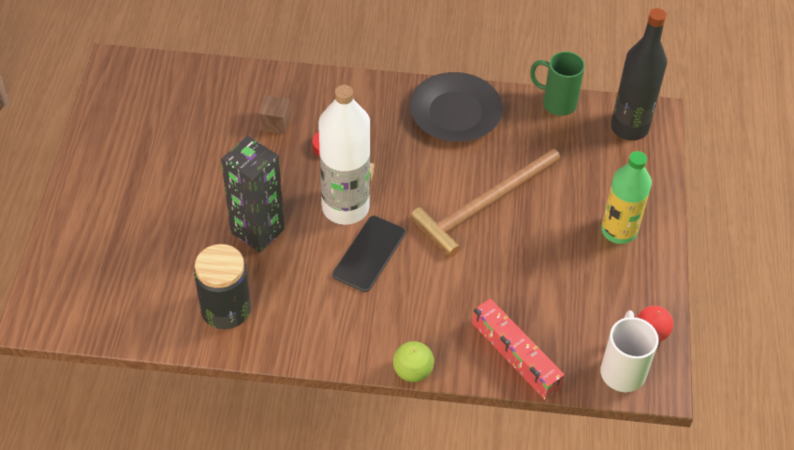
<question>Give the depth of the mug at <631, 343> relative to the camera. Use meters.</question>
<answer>around 2.25m</answer>
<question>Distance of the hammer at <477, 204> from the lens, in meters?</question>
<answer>around 2.43m</answer>
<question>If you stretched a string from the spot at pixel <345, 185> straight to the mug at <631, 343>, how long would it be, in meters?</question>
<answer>around 0.57m</answer>
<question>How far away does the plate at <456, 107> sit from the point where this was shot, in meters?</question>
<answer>around 2.60m</answer>
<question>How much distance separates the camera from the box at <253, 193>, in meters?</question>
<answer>around 2.25m</answer>
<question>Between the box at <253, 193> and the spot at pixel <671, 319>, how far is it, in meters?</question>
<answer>around 0.75m</answer>
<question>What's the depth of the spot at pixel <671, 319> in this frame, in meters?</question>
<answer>around 2.27m</answer>
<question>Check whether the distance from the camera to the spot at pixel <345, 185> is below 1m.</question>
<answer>no</answer>
